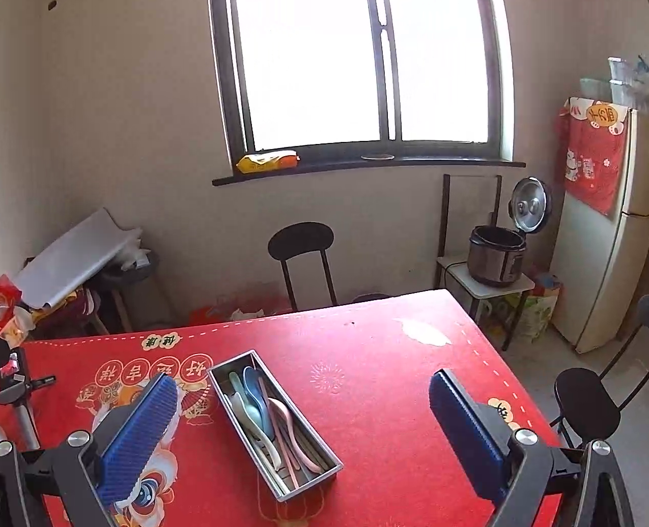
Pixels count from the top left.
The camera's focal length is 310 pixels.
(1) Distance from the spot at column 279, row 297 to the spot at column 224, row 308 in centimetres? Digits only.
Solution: 27
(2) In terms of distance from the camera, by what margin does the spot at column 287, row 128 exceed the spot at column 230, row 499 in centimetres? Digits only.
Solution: 100
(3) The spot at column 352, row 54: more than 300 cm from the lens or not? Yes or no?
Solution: No
